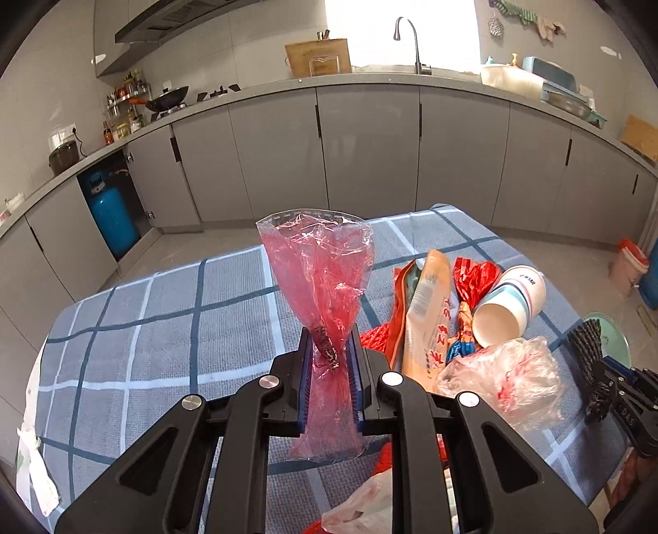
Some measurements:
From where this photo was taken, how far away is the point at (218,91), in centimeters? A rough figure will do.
Approximately 107 centimeters
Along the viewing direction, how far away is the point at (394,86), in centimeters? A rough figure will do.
Approximately 80 centimeters
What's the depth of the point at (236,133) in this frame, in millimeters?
Approximately 1035 millimeters
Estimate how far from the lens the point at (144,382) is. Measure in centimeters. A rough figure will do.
Approximately 22 centimeters
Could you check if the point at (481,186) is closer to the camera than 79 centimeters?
Nope
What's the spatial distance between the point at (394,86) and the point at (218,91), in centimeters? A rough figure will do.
Approximately 96 centimeters
